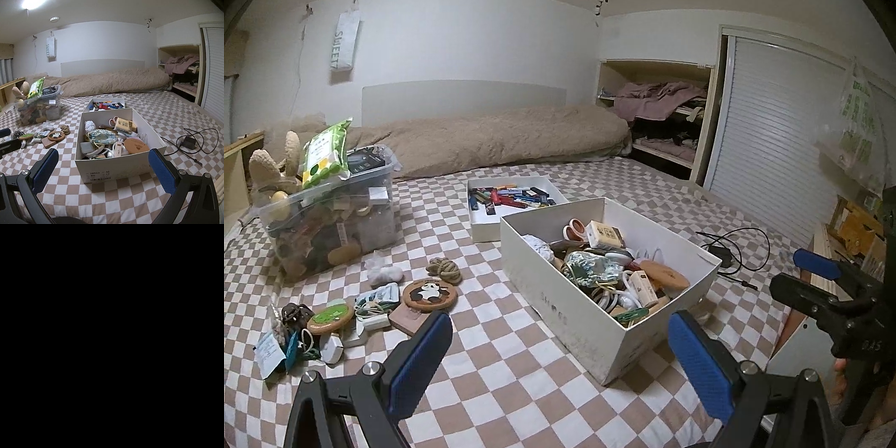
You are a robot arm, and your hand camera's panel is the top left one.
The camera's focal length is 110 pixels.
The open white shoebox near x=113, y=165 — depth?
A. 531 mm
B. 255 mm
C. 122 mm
B
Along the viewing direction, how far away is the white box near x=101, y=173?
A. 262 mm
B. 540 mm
A
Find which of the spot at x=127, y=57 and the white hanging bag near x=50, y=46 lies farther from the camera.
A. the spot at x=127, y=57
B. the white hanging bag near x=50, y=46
A
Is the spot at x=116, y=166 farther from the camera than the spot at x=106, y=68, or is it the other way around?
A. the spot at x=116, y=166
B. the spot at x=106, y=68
B
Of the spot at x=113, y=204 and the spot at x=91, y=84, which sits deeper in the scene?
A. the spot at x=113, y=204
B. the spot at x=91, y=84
B
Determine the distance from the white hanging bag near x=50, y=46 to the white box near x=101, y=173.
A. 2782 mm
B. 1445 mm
B
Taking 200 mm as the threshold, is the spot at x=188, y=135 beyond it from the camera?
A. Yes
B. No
A
